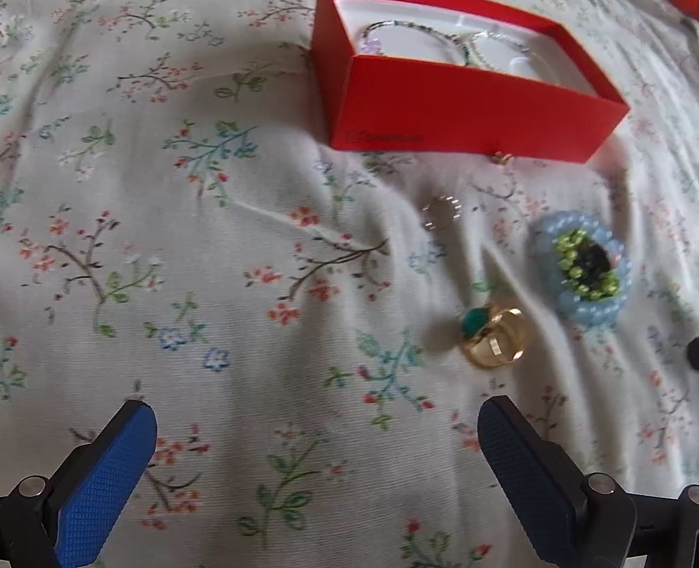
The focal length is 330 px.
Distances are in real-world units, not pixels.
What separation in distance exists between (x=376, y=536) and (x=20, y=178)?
25.0 cm

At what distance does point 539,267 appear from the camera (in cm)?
18.4

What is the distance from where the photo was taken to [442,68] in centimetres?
14.9

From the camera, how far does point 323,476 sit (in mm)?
127

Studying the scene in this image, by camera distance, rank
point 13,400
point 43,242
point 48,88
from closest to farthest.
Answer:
1. point 13,400
2. point 43,242
3. point 48,88

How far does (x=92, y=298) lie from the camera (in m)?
0.14

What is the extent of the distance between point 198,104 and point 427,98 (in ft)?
0.39

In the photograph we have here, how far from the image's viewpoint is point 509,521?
132 millimetres

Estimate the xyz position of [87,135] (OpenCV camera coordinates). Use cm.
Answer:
(-14.3, -8.3, 17.0)

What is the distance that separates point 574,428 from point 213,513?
0.15 metres

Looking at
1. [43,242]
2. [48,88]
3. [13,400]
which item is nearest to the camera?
[13,400]

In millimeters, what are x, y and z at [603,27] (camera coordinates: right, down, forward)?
(319, -310, 327)

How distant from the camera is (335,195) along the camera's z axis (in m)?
0.17

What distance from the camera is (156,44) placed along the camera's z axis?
7.92 inches

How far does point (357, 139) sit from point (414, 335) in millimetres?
99

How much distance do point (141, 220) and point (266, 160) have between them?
0.06m

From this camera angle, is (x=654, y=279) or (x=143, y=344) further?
(x=654, y=279)

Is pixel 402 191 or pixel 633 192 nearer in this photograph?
pixel 402 191

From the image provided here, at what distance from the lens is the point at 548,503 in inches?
2.63

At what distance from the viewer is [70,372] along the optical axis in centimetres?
12.5

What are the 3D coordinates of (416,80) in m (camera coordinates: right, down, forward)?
(0.030, -0.089, 0.154)

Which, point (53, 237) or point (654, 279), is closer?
point (53, 237)

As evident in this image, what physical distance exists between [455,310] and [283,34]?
0.658 feet
